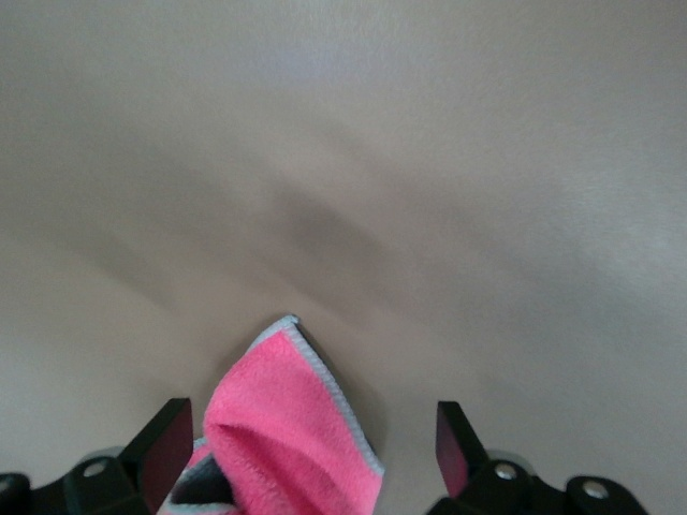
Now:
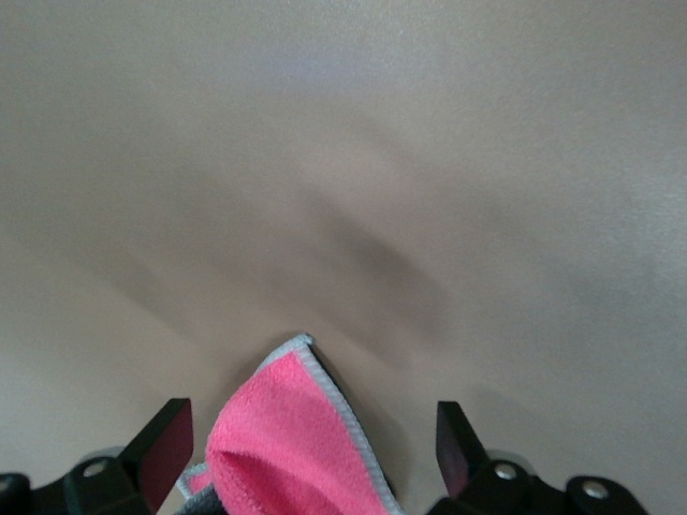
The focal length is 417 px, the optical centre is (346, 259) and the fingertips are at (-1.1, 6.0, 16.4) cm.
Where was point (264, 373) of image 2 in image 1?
[256, 351]
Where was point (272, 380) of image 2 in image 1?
[263, 356]
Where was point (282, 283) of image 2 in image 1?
[269, 270]
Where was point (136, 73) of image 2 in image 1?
[131, 83]
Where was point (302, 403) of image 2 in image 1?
[290, 376]
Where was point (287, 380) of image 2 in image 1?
[277, 356]
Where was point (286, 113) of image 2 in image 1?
[271, 119]
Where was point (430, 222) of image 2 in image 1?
[399, 213]
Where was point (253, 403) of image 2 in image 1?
[247, 379]
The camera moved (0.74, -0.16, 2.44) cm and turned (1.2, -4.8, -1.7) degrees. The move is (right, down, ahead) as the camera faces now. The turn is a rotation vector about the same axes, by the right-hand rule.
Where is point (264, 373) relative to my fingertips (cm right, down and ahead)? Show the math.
Same point in image 1: (256, 351)
Lens distortion: small
Corrected for the turn = (256, 351) rotated by (-1.2, 4.8, 1.7) degrees = (289, 357)
Shift in x = 289 - 264 = 25 px
Pixels from centre = 289 - 346 = -57 px
Depth = (focal length · move right - pixels from centre · move ahead) / shift = (417 · 0.74 - (-57) · 2.44) / 25 = (308.58 - (-139.08)) / 25 = 447.66 / 25 = 17.9 cm
Right of the camera = (x - centre x) · depth / focal length = (264 - 346) · 17.9 / 417 = -3.5 cm
Down from the camera = (y - centre y) · depth / focal length = (373 - 259) · 17.9 / 417 = 4.9 cm
From the fingertips = (right, down, depth) - fingertips = (-3.5, 4.9, 17.9) - (-1.1, 6.0, 16.4) = (-2.4, -1.1, 1.5) cm
Between the fingers? no
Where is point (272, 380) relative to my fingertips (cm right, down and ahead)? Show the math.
Same point in image 1: (263, 356)
Lens distortion: small
Corrected for the turn = (263, 356) rotated by (-1.2, 4.8, 1.7) degrees = (296, 362)
Shift in x = 296 - 272 = 24 px
Pixels from centre = 296 - 346 = -50 px
Depth = (focal length · move right - pixels from centre · move ahead) / shift = (417 · 0.74 - (-50) · 2.44) / 24 = (308.58 - (-122)) / 24 = 430.58 / 24 = 17.9 cm
Right of the camera = (x - centre x) · depth / focal length = (272 - 346) · 17.9 / 417 = -3.2 cm
Down from the camera = (y - centre y) · depth / focal length = (380 - 259) · 17.9 / 417 = 5.2 cm
From the fingertips = (right, down, depth) - fingertips = (-3.2, 5.2, 17.9) - (-1.1, 6.0, 16.4) = (-2.1, -0.8, 1.5) cm
Between the fingers? no
